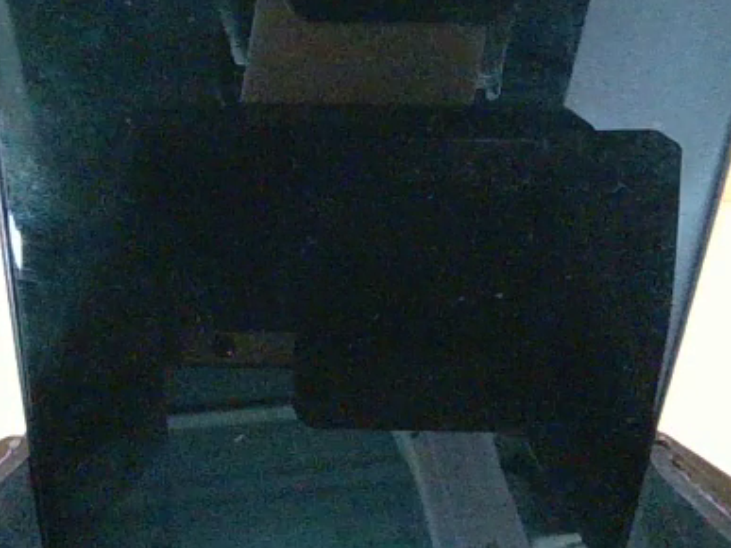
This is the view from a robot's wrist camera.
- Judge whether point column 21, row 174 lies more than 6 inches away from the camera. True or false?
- false
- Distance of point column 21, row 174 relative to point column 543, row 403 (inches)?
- 2.3 inches
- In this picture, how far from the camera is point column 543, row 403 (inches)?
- 3.2 inches
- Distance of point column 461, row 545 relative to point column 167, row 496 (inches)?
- 1.3 inches
